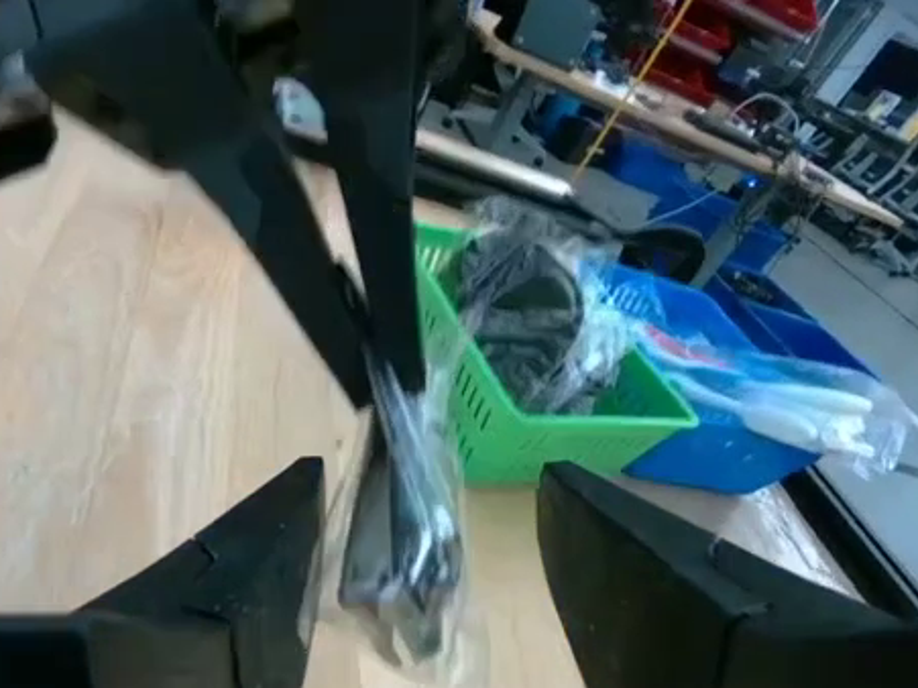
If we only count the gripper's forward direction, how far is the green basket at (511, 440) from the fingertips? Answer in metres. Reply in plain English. Ignoring sideways offset, the green basket at (511, 440) is ahead of the fingertips along the approach axis by 0.151 metres.
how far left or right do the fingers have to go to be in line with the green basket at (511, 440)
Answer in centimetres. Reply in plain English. Lining my fingers up with the green basket at (511, 440) takes a sideways move of 5.1 centimetres right.
